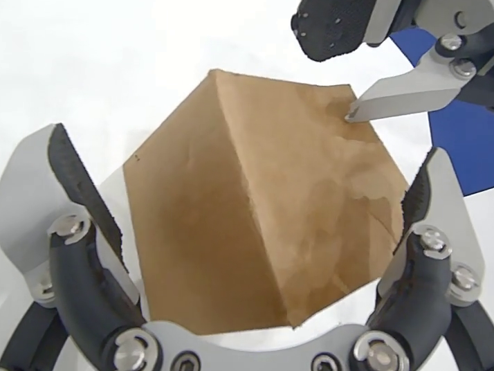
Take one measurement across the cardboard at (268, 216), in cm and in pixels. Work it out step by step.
Real size ≈ 7.8 cm
Edges: (255, 77), (279, 325)
Size in the image = sqrt((279 - 255)^2 + (325 - 77)^2) = 249 px
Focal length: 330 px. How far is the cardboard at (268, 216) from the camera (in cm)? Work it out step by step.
Distance from the camera = focal length * real size / size in the image = 330 * 7.8 / 249 = 10.3 cm
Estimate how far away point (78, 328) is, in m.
0.061
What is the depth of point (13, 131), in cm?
13.5
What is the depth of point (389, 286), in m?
0.081
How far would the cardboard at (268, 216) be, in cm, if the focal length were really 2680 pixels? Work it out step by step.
Distance from the camera = focal length * real size / size in the image = 2680 * 7.8 / 249 = 84.0 cm
